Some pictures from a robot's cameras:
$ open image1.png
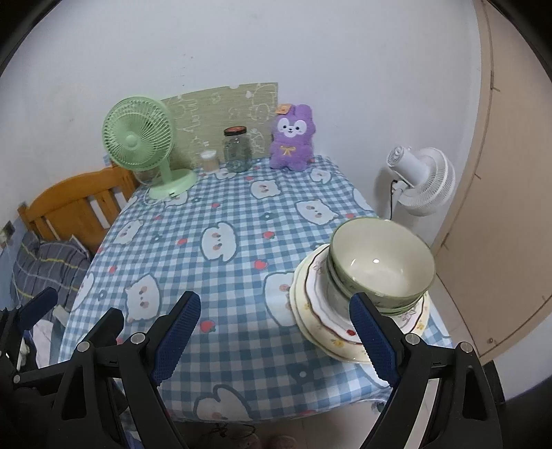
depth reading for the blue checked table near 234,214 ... 48.9 centimetres.
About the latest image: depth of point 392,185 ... 69.8 centimetres.
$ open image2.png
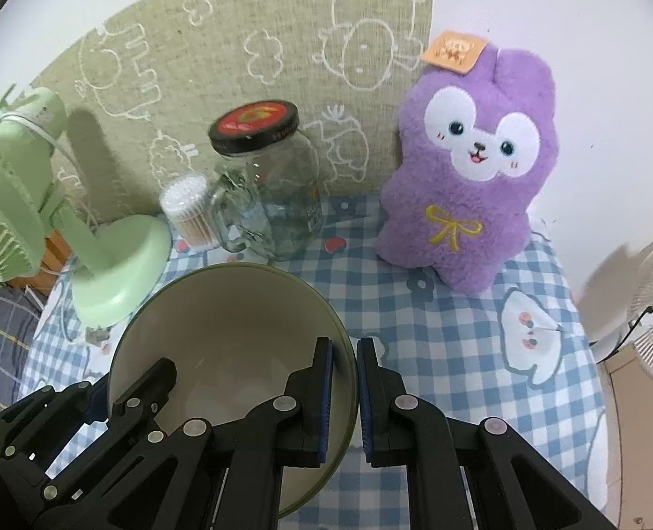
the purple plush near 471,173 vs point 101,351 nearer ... The purple plush near 471,173.
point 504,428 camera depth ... 5.9 centimetres.
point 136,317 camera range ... 13.3 centimetres.
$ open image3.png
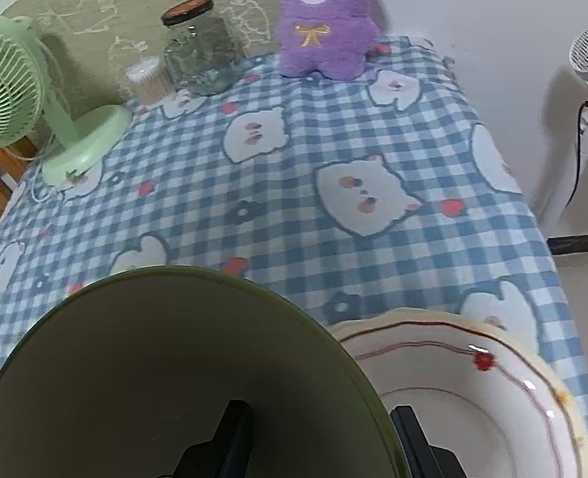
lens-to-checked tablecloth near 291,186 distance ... 37.2 centimetres.
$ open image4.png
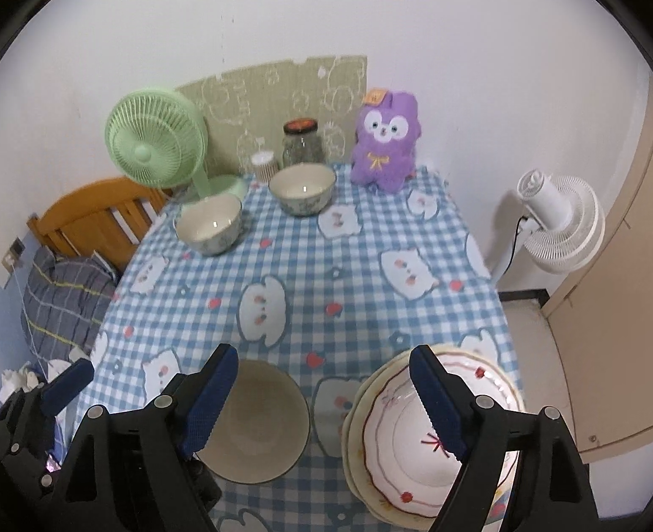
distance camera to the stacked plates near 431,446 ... 20.9 centimetres.
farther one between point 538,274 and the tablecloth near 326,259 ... Point 538,274.
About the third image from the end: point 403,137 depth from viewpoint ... 21.7 centimetres.
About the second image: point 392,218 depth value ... 24.4 centimetres.
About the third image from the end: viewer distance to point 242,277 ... 15.0 centimetres.
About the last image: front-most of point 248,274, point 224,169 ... Point 248,274.
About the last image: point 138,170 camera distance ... 36.6 centimetres.
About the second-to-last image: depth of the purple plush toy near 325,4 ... 41.7 centimetres.
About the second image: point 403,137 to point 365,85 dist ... 6.6 centimetres.
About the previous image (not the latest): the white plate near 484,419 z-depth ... 18.3 centimetres.
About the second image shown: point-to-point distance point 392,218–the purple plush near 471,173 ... 8.3 centimetres.
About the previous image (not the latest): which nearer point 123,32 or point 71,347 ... Point 71,347.
